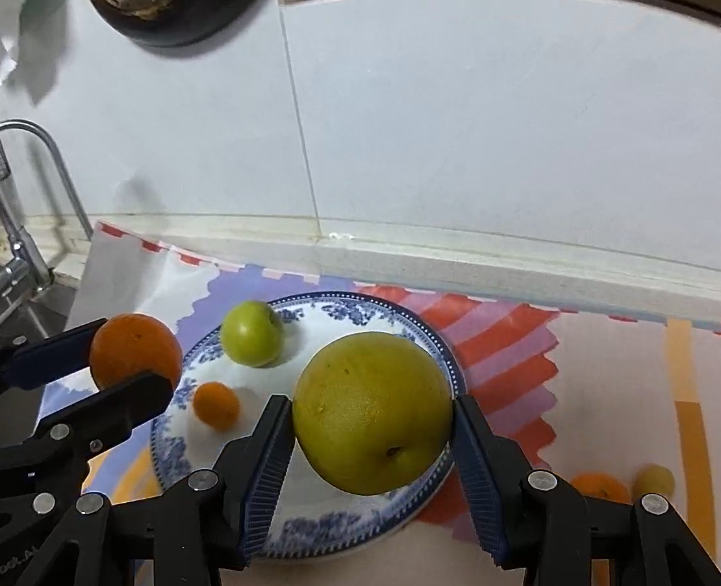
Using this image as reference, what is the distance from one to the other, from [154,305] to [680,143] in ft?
1.598

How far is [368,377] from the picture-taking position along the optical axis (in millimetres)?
101

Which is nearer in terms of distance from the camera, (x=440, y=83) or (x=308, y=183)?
(x=440, y=83)

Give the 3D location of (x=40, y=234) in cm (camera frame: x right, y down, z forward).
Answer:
(-59.1, -10.8, 56.0)

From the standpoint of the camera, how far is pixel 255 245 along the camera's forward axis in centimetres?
37.7

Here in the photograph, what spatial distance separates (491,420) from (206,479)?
0.670 ft

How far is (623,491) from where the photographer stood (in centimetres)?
15.5

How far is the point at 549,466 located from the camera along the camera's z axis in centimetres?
20.5

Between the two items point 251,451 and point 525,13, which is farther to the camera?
point 525,13

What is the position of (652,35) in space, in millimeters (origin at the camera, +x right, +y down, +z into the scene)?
(178, -160, 158)

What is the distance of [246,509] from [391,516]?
14.2 cm

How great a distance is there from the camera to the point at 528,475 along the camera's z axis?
0.075 metres

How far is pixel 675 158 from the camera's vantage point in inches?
7.84

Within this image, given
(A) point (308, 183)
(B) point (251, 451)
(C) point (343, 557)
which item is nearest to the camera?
(B) point (251, 451)

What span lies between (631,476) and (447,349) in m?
0.154

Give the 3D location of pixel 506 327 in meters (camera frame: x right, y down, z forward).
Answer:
(0.113, 0.026, 0.294)

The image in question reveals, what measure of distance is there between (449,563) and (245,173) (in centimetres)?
34.0

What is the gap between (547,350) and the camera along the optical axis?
10.80 inches

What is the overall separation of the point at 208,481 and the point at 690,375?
0.323 metres

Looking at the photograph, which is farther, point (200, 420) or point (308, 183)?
point (308, 183)

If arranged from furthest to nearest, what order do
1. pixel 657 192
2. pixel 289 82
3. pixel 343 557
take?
pixel 289 82 > pixel 657 192 > pixel 343 557

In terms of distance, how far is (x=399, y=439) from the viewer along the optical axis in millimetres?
97

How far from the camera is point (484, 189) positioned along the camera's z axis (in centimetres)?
27.6
